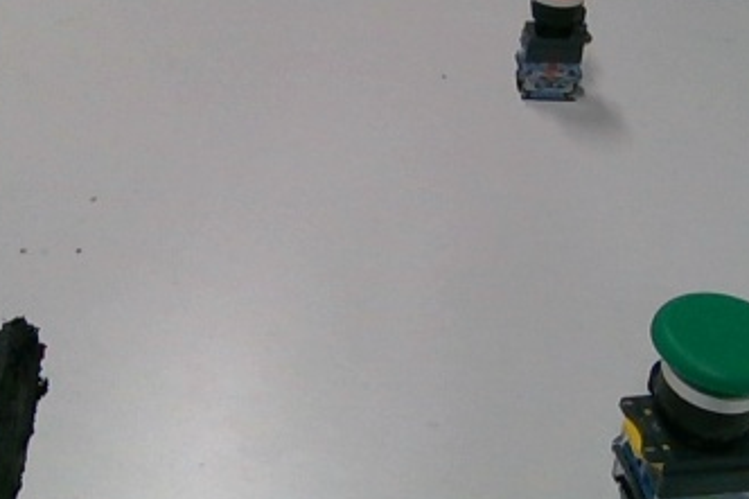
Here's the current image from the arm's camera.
Should the robot shift its gripper right or left to close the space between the gripper and the green button located at column 725, row 346?
a: right
b: left
a
After the gripper moves 5in in its pointing direction, are the fingertips beyond the point level with the green button located at column 725, row 346?
a: No
b: Yes
b
